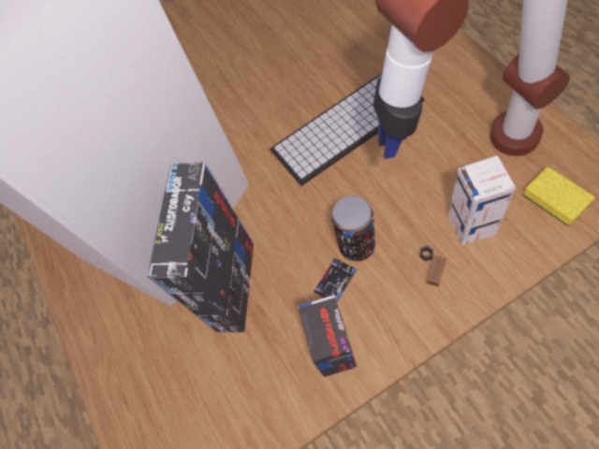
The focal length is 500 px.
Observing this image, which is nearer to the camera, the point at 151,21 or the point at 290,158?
the point at 151,21

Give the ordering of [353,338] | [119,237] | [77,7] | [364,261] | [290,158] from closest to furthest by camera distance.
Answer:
[77,7] < [119,237] < [353,338] < [364,261] < [290,158]

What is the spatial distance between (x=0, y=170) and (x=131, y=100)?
21.3 centimetres

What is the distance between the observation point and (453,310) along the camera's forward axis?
948mm

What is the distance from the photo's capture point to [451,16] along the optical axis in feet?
1.97

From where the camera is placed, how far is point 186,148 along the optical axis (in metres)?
0.89

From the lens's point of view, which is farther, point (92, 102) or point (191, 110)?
point (191, 110)

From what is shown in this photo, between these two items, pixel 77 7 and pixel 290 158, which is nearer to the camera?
pixel 77 7

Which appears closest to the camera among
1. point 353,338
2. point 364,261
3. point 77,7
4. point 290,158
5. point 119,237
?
point 77,7

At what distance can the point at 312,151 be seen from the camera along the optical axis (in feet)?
3.76

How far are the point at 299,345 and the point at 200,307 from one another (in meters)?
0.23

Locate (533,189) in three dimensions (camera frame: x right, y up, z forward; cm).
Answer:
(46.6, 7.0, 99.5)

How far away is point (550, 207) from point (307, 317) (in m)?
0.54

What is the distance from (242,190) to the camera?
1.14 m

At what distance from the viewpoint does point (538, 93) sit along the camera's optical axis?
2.918ft

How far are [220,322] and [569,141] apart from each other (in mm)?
820

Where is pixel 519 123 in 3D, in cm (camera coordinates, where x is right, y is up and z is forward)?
(44.3, 20.4, 100.3)

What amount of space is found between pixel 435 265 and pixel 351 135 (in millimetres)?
365

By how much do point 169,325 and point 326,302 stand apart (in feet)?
1.23

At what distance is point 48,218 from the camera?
724 mm

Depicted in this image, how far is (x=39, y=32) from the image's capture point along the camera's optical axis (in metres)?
0.57

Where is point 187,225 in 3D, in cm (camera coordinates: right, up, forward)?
(-16.8, -0.2, 75.1)

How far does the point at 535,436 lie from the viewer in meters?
1.43
